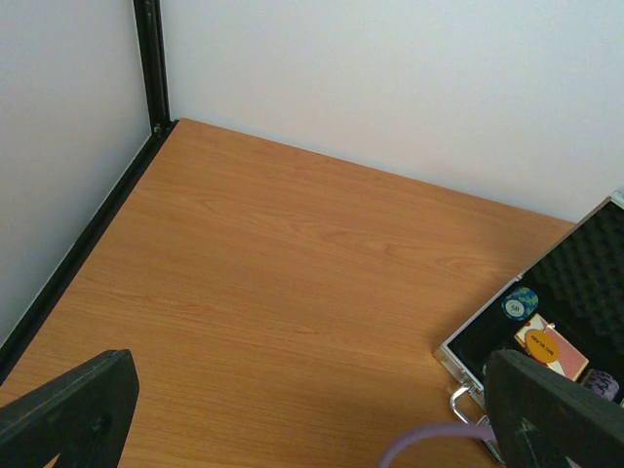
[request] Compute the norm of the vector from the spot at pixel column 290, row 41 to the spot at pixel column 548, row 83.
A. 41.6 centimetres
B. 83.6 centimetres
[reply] A.
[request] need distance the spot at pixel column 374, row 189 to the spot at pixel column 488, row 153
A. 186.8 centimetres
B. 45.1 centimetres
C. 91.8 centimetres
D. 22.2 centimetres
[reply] D.
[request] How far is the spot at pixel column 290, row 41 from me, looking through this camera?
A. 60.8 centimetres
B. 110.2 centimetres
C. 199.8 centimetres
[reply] A.
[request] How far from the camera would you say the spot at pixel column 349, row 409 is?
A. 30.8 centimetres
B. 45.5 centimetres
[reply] B.
